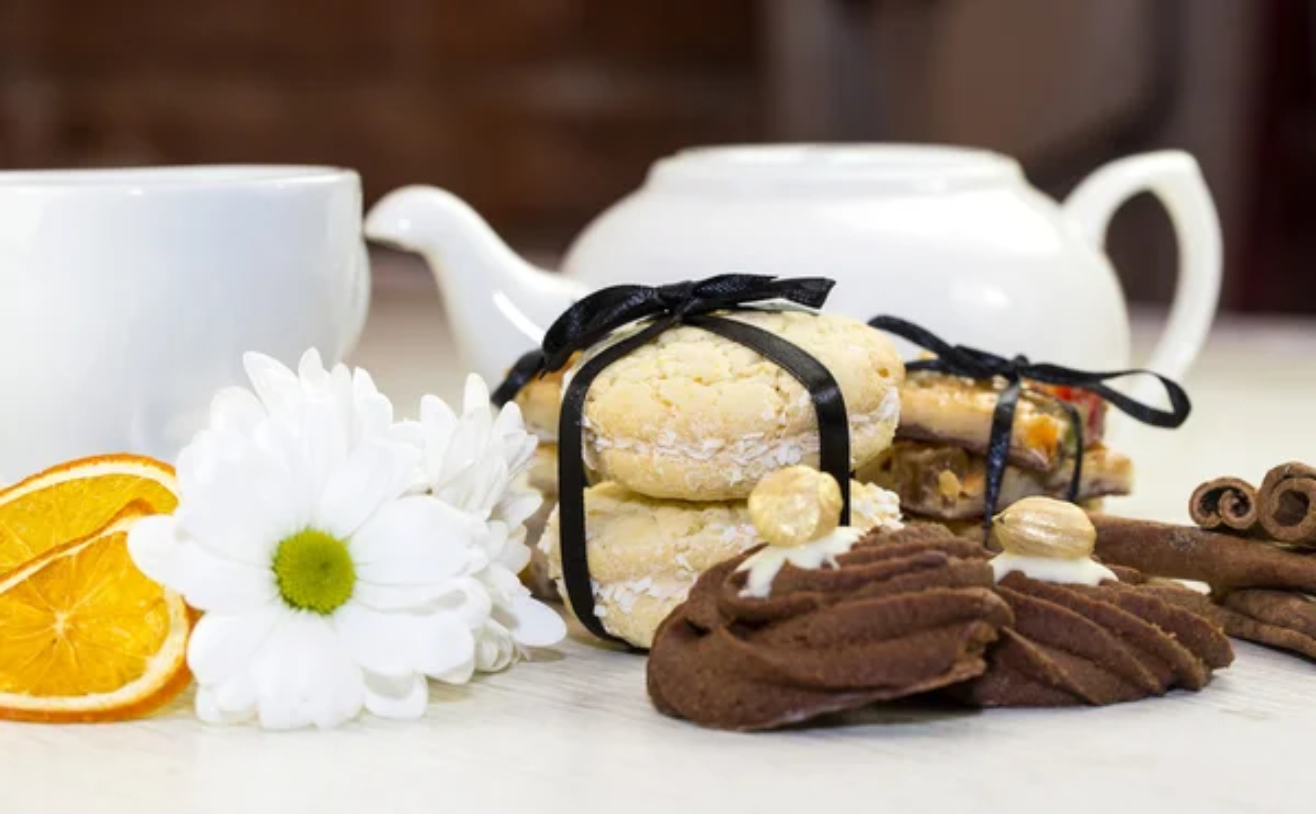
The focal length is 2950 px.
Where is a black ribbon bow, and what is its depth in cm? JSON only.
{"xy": [661, 319], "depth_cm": 48.0}
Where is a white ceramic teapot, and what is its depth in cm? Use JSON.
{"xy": [854, 238], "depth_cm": 57.1}
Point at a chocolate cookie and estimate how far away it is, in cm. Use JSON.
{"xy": [827, 632], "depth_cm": 42.5}
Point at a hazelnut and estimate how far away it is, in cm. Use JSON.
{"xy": [1045, 529], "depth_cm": 44.8}
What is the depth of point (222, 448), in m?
0.440
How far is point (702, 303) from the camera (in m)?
0.478
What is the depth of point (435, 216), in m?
0.573
